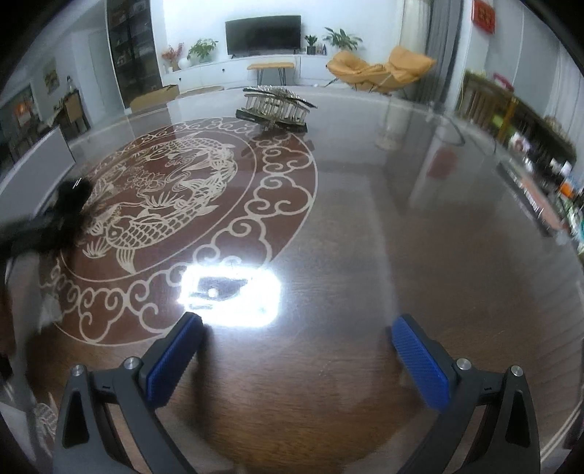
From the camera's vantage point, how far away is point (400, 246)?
16.0 centimetres

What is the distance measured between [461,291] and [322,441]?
14.1cm

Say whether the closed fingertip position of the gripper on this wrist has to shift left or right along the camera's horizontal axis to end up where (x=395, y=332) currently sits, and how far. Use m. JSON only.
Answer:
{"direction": "right", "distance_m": 0.055}

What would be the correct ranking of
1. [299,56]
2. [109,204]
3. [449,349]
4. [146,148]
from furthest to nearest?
[299,56]
[146,148]
[109,204]
[449,349]

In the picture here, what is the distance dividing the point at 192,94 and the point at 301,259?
2945mm

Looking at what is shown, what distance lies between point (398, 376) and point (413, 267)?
0.260ft

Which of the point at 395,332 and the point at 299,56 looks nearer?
the point at 395,332

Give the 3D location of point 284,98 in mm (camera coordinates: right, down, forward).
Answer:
(-17, -195, 242)

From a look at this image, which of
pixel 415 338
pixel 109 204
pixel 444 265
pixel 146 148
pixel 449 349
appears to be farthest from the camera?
pixel 146 148

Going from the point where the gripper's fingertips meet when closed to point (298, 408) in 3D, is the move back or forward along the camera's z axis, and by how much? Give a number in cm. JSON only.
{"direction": "back", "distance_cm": 3.3}

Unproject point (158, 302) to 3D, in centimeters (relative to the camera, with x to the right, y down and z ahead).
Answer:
(-9.5, 3.6, 13.0)

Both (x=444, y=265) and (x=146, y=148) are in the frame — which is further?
(x=146, y=148)

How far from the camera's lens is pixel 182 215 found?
0.177 metres

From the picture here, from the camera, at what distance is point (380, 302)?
133 mm

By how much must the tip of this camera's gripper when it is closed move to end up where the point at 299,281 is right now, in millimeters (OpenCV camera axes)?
(0, -16, 13)

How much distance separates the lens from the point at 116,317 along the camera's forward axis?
119 mm

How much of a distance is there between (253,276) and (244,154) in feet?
0.526

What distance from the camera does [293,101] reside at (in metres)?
0.248

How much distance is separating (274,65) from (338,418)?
2823mm

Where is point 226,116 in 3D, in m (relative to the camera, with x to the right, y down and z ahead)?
(-0.121, -0.227, 0.321)

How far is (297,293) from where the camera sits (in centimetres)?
13.7

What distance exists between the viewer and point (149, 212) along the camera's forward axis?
0.181 meters

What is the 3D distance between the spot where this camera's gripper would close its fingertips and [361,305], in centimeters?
3.8

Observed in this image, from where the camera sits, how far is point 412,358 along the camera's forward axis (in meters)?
0.085

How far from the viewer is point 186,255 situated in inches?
6.00

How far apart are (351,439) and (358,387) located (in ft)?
0.102
